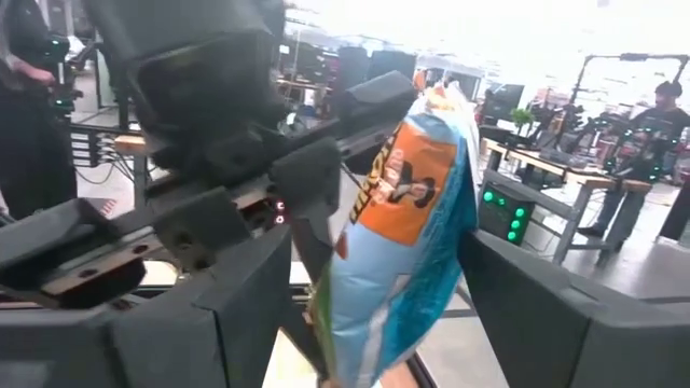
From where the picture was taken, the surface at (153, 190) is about 15cm away.
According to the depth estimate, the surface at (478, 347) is 193cm from the camera.
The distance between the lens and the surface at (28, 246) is 13cm.
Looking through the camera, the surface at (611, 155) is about 324cm away.
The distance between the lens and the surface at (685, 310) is 262cm.
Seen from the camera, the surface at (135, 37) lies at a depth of 12cm.
